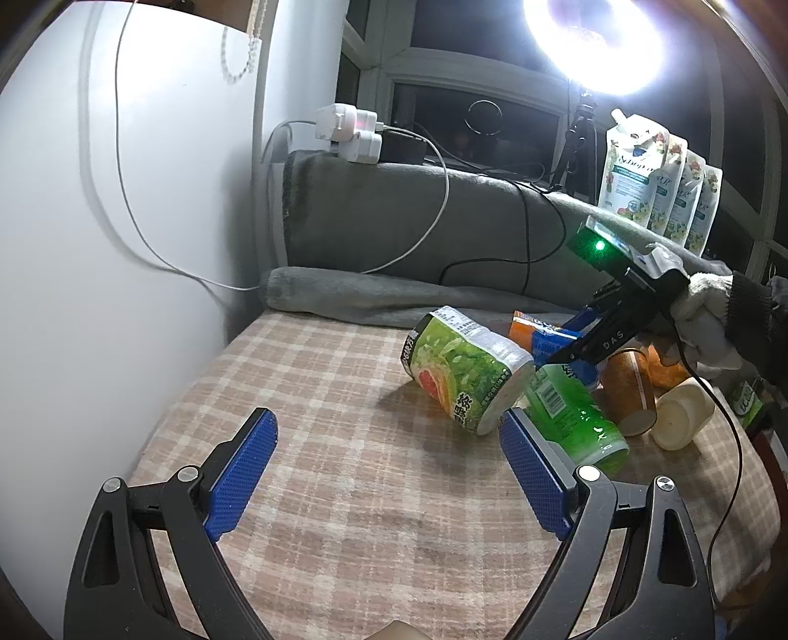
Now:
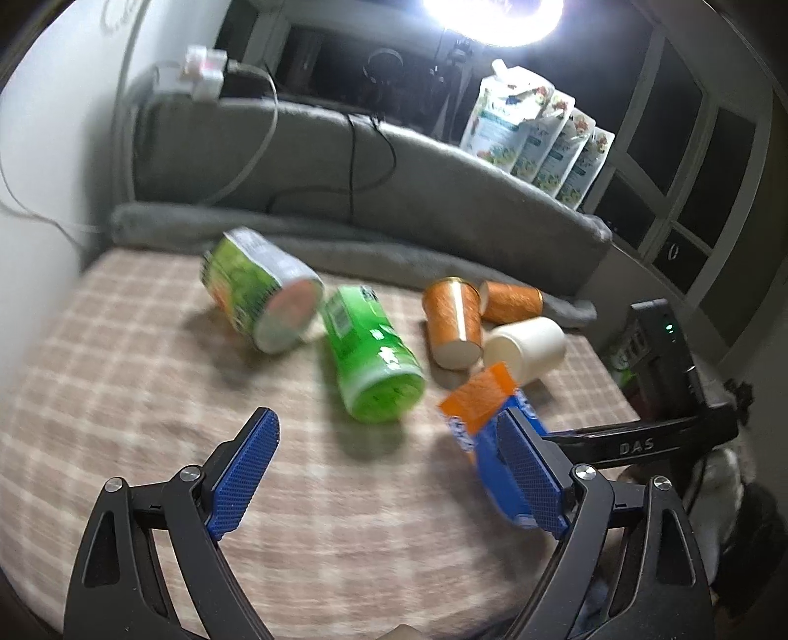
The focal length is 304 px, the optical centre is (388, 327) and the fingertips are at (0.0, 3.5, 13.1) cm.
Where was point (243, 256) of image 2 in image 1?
[462, 340]
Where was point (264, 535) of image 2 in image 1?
[488, 613]
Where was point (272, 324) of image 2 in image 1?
[493, 408]
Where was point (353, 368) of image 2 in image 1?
[574, 448]
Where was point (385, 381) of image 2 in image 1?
[603, 458]
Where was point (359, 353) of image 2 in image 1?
[576, 433]
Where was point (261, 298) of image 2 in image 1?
[494, 385]
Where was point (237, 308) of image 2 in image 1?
[461, 394]
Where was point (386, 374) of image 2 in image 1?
[606, 452]
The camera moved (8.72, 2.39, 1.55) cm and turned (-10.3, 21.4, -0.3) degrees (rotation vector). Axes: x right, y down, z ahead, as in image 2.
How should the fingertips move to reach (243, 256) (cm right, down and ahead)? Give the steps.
Match in image 1: (462, 340)
Lens distortion: too large to triangulate
Depth by eye ≈ 22.9 cm
Right of the camera ≈ -12.1 cm
Down from the camera ≈ -5.9 cm
From the fingertips = (right, down, depth) − fingertips = (-12.1, -5.9, 22.9) − (0.0, 3.5, 13.1) = (-12.1, -9.4, 9.8) cm
Between the fingers? no
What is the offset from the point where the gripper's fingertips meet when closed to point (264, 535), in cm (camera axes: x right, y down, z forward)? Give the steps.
Match in image 1: (488, 613)
Lens distortion: too large to triangulate
Depth by eye ≈ 14.7 cm
Right of the camera ≈ -7.8 cm
Down from the camera ≈ 13.2 cm
From the fingertips = (right, down, depth) − fingertips = (-7.8, 13.2, 14.7) − (0.0, 3.5, 13.1) = (-7.8, 9.7, 1.6) cm
Between the fingers? no
